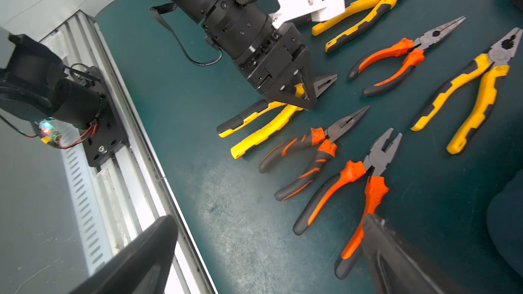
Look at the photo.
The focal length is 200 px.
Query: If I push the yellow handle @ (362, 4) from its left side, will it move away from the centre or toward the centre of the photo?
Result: away from the centre
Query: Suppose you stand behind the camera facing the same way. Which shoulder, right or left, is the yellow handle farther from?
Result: left
